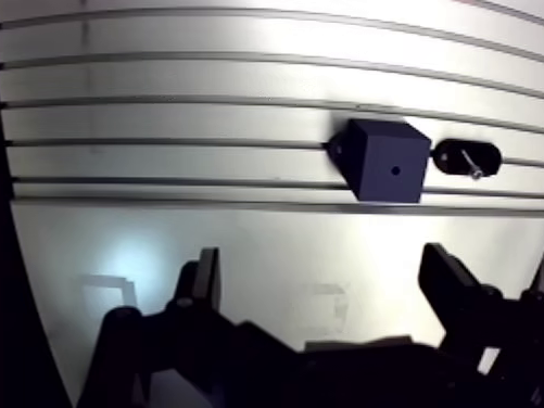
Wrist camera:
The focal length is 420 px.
Q1. How far away does the spot at pixel (225, 102) sit from the point where this was shot?
A1. Looks like 0.455m.

Q2. Let me know the depth of the spot at pixel (197, 116).
A2. 0.457m or so.

Q3. Which is nearest the camera out of the spot at pixel (287, 18) and the spot at pixel (473, 123)?
A3. The spot at pixel (287, 18), by the look of it.

